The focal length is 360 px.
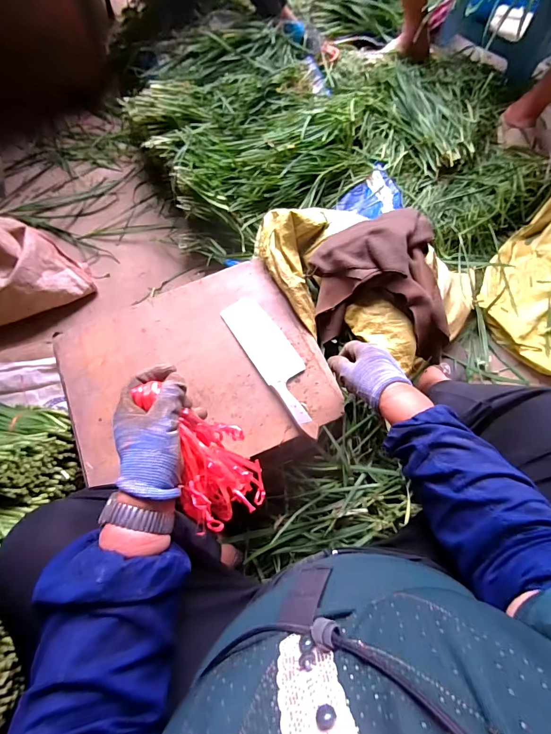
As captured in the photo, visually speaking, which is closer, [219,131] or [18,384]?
[18,384]

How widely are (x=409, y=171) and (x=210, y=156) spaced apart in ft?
1.852

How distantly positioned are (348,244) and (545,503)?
18.96 inches

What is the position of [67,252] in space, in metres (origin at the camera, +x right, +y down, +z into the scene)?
(-0.584, -0.322, 1.025)

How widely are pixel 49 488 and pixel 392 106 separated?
1305 millimetres

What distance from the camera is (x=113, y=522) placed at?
339 millimetres

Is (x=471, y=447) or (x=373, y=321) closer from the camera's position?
(x=471, y=447)

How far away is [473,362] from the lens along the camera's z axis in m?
0.909

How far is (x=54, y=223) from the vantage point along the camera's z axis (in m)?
1.067

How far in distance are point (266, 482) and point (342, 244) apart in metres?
0.495

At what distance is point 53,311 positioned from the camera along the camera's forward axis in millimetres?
974

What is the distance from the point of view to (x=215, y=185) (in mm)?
928

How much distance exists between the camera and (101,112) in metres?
1.200

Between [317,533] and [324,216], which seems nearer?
[317,533]

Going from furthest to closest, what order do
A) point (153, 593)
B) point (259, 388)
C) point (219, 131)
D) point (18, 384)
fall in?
point (219, 131) > point (18, 384) > point (259, 388) > point (153, 593)

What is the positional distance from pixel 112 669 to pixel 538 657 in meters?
0.305

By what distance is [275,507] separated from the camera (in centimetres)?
73.5

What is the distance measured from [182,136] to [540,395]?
98.0cm

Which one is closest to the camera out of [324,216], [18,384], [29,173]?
[324,216]

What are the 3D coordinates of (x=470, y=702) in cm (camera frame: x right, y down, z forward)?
(10.0, 17.1, 18.6)

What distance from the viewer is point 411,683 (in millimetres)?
205

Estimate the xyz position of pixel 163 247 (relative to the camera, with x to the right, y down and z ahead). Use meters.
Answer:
(-0.319, -0.341, 1.039)

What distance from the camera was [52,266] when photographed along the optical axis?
923mm
